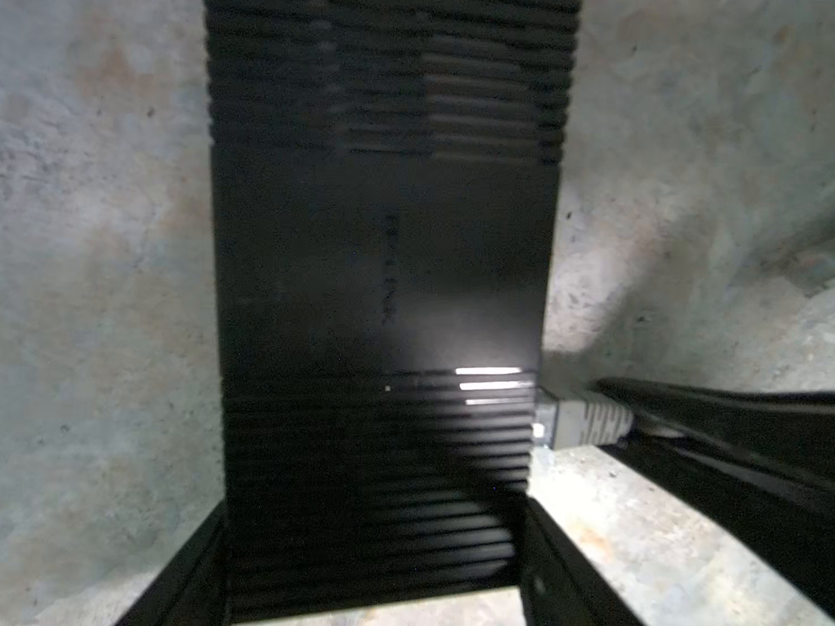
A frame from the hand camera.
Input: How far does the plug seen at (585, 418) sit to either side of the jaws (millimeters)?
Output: I'd say 54 millimeters right.
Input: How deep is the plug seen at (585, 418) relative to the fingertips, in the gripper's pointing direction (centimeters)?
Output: Still 1.0 centimeters.
